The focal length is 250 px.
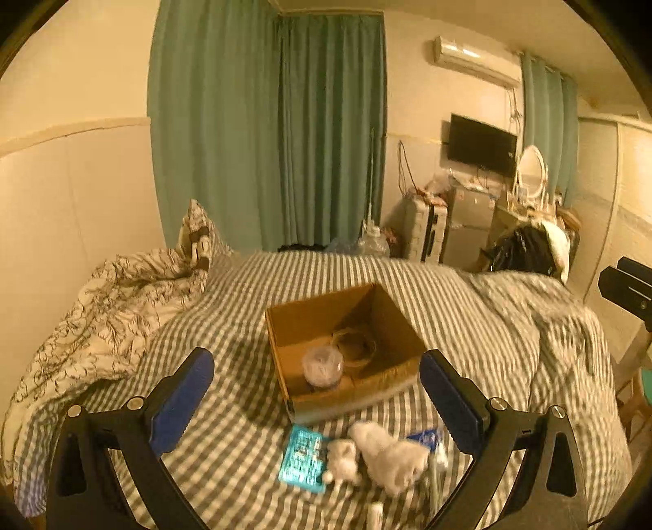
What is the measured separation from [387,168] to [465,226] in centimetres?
85.7

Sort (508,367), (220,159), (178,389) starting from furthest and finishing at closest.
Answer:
1. (220,159)
2. (508,367)
3. (178,389)

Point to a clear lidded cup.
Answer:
(323, 365)

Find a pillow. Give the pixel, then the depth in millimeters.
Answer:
(200, 235), 590 millimeters

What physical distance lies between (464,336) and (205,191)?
45.06 inches

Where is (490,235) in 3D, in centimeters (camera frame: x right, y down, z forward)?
(151.6, -38.1, 177.7)

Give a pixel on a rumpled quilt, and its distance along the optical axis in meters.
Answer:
(102, 310), 0.449 meters

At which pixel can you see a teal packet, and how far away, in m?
[302,459], 0.281 m

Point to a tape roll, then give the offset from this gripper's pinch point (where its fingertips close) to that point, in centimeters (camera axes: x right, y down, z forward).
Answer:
[353,347], offset (7.4, 9.8, 34.1)

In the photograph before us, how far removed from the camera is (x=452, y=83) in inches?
58.11

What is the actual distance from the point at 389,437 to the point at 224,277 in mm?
577

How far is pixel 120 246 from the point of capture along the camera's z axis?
547mm

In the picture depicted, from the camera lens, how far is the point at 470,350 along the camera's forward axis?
0.445m

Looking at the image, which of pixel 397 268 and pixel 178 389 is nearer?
pixel 178 389

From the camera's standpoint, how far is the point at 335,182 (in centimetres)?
218.7

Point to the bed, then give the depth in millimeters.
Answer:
[469,310], 547 millimeters

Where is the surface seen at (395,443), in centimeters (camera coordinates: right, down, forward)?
(10.3, 21.5, 26.4)

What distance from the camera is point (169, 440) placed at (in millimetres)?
61

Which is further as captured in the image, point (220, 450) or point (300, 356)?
point (300, 356)

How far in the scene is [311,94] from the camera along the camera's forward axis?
180.9 centimetres

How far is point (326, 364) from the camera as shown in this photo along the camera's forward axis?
352mm

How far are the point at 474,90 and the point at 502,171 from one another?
32.03 inches

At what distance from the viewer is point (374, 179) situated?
2129 millimetres
